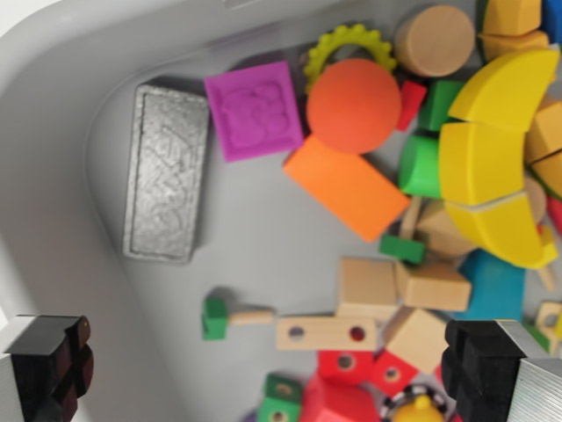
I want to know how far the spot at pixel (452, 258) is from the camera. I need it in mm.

360

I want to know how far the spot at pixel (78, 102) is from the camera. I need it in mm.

287

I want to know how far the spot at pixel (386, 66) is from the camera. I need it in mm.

318

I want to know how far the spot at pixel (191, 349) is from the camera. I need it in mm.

384

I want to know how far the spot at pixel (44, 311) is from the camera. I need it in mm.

258

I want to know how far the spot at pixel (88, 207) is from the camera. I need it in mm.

325

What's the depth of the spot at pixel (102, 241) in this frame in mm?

331

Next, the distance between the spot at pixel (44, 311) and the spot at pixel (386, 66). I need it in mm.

272

